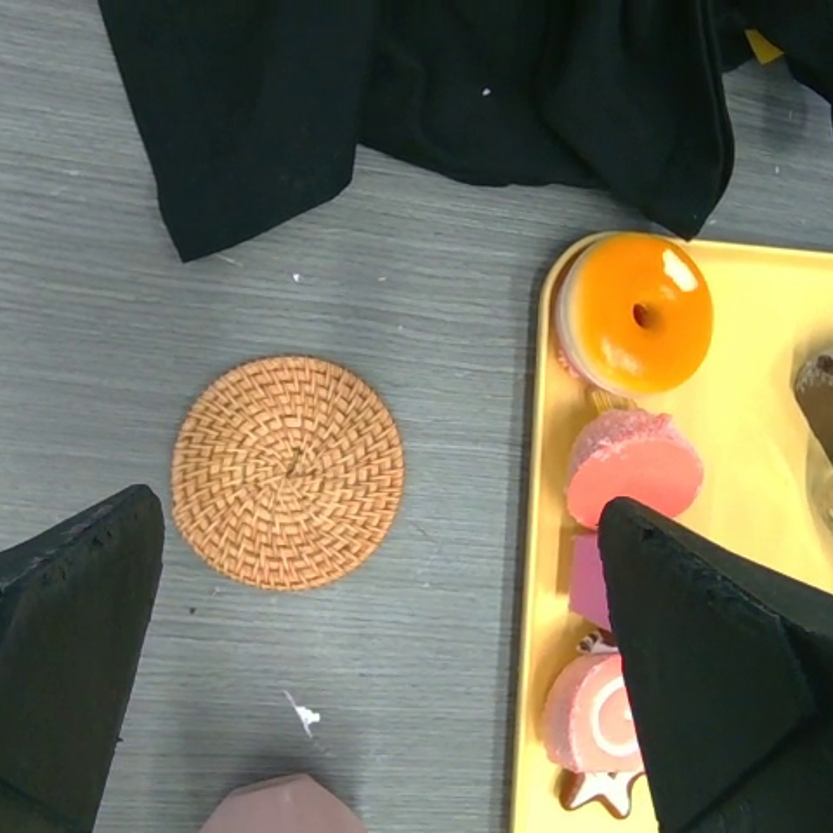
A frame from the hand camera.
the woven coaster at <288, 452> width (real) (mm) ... 96
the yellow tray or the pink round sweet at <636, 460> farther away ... yellow tray
